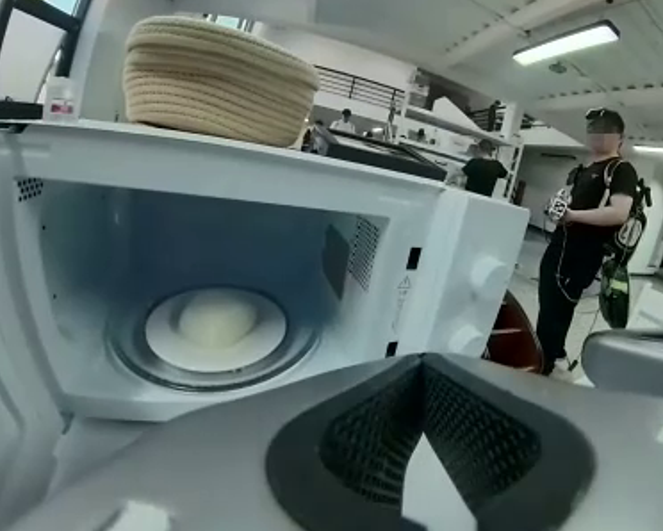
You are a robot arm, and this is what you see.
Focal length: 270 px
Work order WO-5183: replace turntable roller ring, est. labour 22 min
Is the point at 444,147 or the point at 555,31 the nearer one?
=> point at 555,31
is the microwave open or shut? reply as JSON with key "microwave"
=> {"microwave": "open"}
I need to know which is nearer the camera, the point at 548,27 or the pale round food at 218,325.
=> pale round food at 218,325
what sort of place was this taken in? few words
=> indoor lab or workshop space
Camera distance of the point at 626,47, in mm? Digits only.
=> 979
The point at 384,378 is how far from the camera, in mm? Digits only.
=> 95
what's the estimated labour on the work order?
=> 22 min
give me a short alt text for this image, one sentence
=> A gripper in front of a white microwave with a pale round item on a plate inside, and a person in black standing at right.
